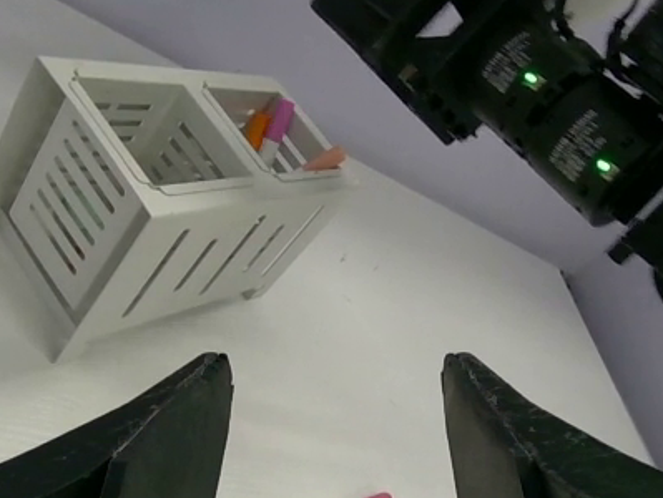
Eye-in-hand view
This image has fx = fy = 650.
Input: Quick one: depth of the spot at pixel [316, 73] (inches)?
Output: Somewhere near 28.2 inches.
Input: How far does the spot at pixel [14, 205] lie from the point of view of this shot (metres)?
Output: 0.384 metres.
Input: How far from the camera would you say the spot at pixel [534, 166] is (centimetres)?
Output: Somewhere near 30.6 centimetres.
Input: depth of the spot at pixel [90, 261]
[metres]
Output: 0.346 metres from the camera.
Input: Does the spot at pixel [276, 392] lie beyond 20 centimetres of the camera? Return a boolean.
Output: True
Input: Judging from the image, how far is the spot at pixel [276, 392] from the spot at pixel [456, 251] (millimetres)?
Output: 402 millimetres or so.
